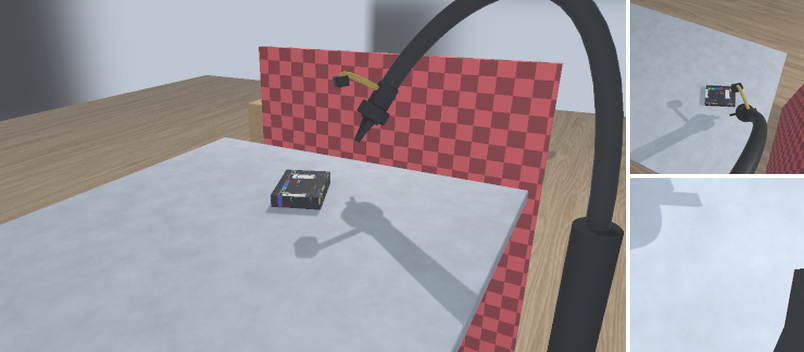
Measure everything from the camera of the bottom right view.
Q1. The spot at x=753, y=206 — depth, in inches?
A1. Its depth is about 9.6 inches.

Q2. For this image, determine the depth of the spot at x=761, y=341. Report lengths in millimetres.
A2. Around 272 millimetres.

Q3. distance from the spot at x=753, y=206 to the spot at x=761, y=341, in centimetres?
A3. Somewhere around 11.7 centimetres.

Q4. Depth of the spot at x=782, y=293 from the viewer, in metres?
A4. It's about 0.257 metres away.

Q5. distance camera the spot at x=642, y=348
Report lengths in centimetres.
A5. Maybe 29.7 centimetres.

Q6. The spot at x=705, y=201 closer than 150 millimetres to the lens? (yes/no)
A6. No.

